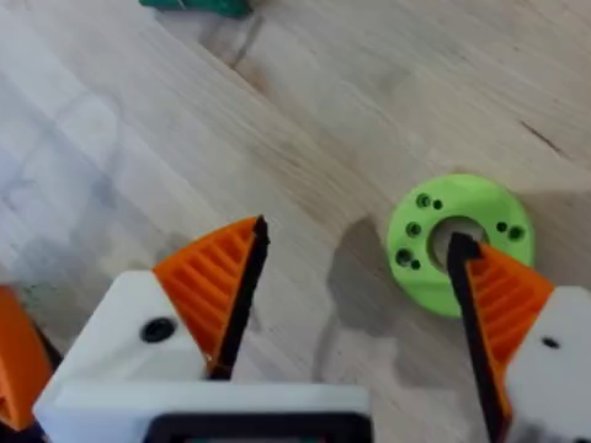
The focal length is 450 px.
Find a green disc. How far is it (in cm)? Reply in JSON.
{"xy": [443, 209], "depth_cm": 27.6}
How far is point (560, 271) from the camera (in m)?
0.274
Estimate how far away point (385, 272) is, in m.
0.306
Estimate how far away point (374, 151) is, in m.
0.309
